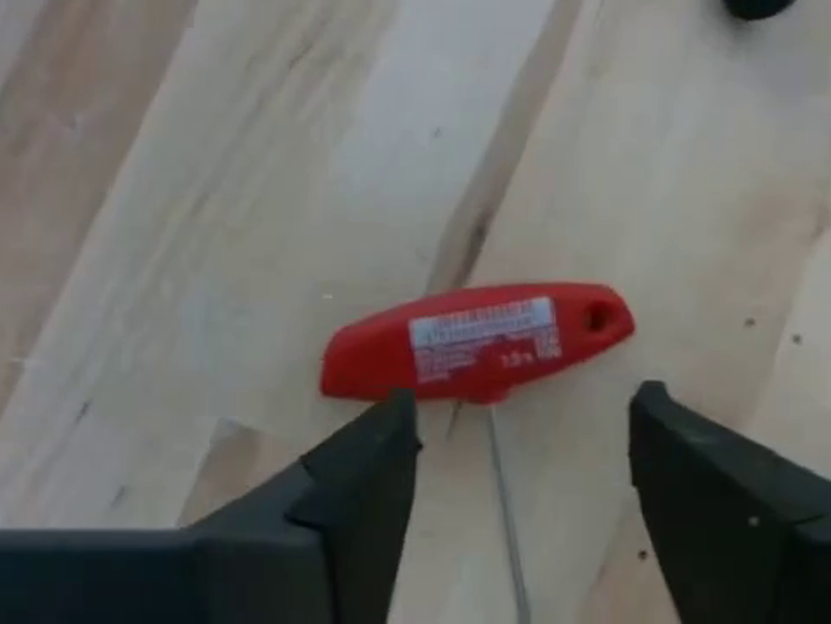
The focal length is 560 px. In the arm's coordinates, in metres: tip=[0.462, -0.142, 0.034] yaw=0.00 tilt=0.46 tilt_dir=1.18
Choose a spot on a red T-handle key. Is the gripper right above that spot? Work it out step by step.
Red T-handle key: pixel (476, 345)
Spot straight below the gripper: (493, 403)
Error right in the image ≈ -0.005 m
Error up in the image ≈ 0.015 m
Image right, in the arm's axes = (cos(yaw), sin(yaw)) = (cos(0.00), sin(0.00)) = (1.000, 0.000)
Image up, in the arm's axes = (-sin(yaw), cos(yaw)) = (0.000, 1.000)
Move = error right × image right + error up × image up = -0.005 × (1.000, 0.000) + 0.015 × (0.000, 1.000) = (-0.005, 0.015) m
New position = tip + move = (0.462, -0.142) + (-0.005, 0.015) = (0.457, -0.127) m
Distance to move = √((-0.005)² + 0.015²) = 0.016 m
Lined up (within 0.02 m)? 0.016 < 0.02, so yes
